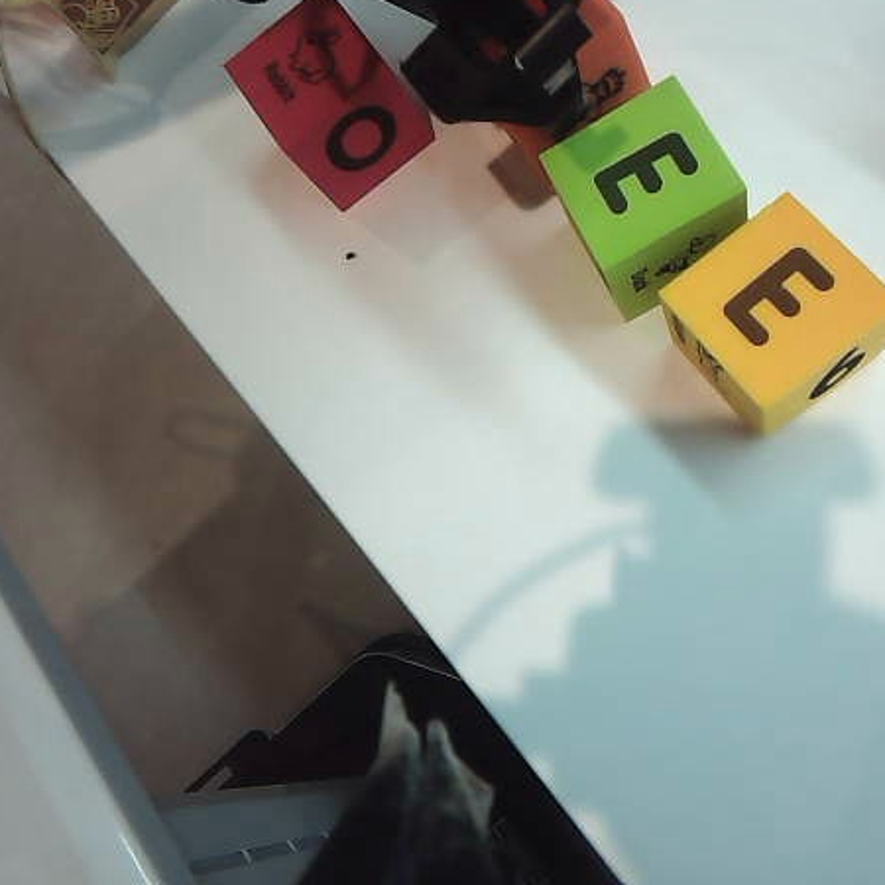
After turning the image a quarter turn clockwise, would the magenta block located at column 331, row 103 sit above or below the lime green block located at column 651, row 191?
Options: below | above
above
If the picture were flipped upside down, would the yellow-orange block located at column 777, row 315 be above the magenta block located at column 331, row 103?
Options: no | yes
yes
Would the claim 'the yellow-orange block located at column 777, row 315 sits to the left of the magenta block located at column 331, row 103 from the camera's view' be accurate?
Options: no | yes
no
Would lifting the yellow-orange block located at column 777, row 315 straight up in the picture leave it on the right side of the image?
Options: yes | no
yes
